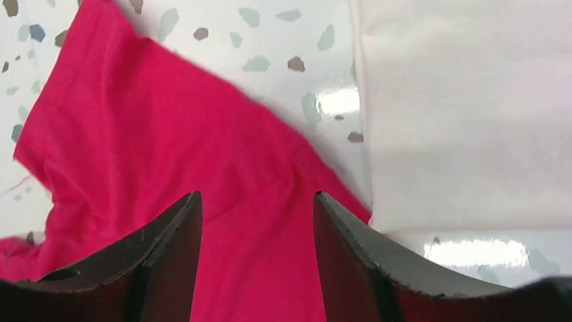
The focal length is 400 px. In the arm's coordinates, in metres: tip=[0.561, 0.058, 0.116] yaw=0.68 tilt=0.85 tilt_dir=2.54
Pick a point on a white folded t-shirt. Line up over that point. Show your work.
White folded t-shirt: at (453, 58)
Going straight down, the gripper lands at: (306, 174)
Offset right in the picture ≈ 0.077 m
Offset up in the picture ≈ 0.061 m
Picture right, in the arm's axes = (cos(yaw), sin(yaw)) = (cos(0.68), sin(0.68)) = (0.778, 0.629)
Picture up, in the arm's axes = (-sin(yaw), cos(yaw)) = (-0.629, 0.778)
Move = offset right · picture right + offset up · picture up = 0.077 · (0.778, 0.629) + 0.061 · (-0.629, 0.778) = (0.022, 0.096) m
Goal = tip + move = (0.561, 0.058) + (0.022, 0.096) = (0.583, 0.154) m
Distance to move = √(0.022² + 0.096²) = 0.098 m
Lined up before moving (within 0.02 m)? 0.098 ≥ 0.02, so no
